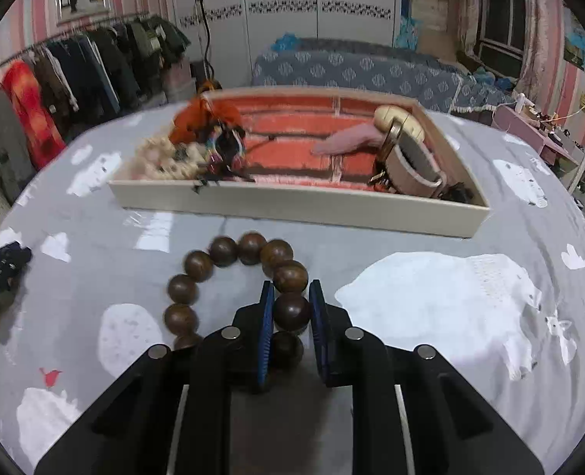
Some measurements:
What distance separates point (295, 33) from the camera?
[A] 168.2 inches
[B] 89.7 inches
[B]
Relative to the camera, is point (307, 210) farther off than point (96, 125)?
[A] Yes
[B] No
[B]
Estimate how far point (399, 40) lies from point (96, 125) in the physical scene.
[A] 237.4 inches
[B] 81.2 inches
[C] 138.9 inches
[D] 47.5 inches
[C]
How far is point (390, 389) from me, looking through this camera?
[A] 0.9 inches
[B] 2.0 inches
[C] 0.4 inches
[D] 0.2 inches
[B]
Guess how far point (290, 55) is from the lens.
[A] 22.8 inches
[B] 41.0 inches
[B]
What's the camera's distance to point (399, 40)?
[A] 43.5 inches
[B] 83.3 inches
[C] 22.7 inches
[B]
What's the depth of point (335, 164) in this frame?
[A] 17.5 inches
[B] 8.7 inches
[B]
